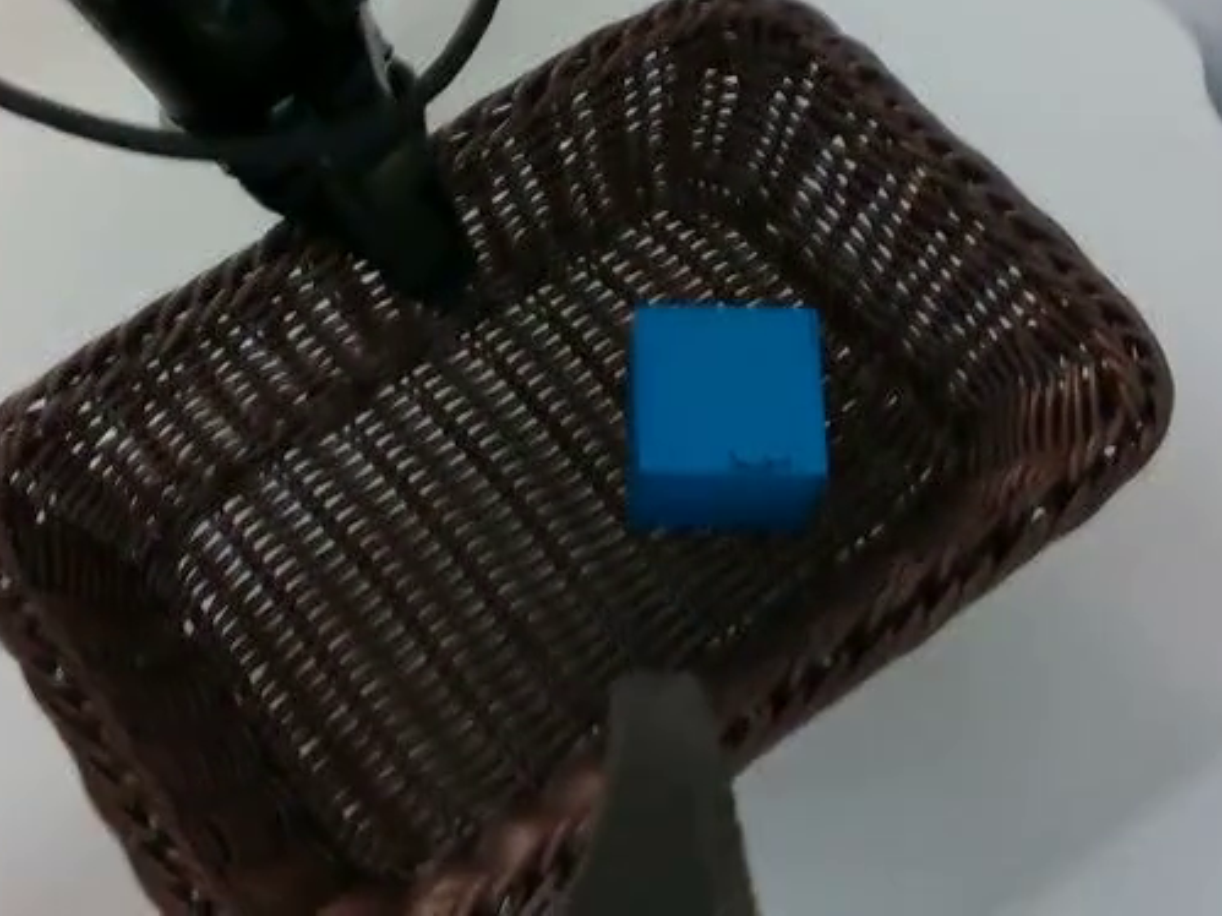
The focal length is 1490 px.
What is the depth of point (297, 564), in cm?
48.9
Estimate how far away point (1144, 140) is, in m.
0.573
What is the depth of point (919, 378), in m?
0.498
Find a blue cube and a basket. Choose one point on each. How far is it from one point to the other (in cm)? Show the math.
Blue cube: at (726, 378), depth ~ 45.6 cm
Basket: at (317, 586), depth ~ 48.5 cm
Difference across the image ~ 14.5 cm
Depth difference = 48.5 - 45.6 = 2.9 cm
Total distance = sqrt(difference across the image**2 + depth difference**2) = sqrt(14.5**2 + 2.9**2) = 14.8 cm
